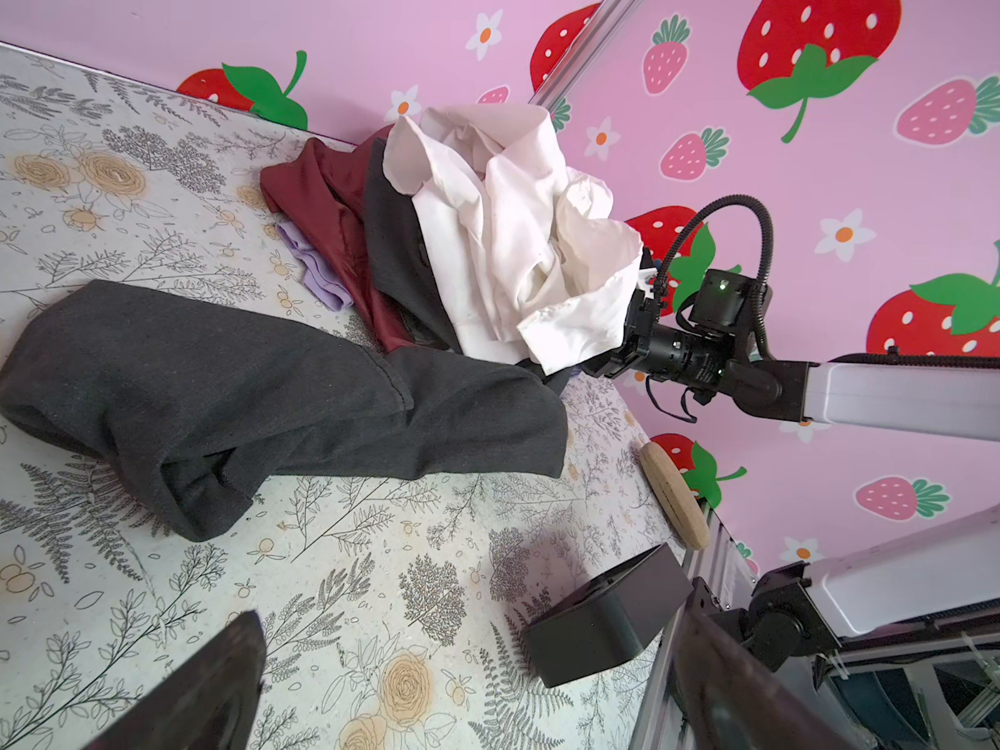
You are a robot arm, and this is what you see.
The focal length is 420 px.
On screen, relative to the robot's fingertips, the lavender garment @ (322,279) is higher.
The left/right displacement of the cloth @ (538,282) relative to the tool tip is 6.2cm to the right.
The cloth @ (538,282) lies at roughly 38.1cm from the camera.
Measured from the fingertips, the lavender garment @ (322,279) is 36.5cm away.
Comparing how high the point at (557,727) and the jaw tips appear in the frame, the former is lower.
